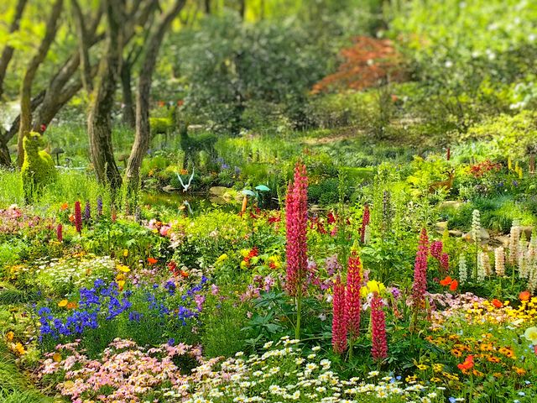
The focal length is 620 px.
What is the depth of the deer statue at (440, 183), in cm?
774.2
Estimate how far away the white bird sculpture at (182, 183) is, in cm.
826.6
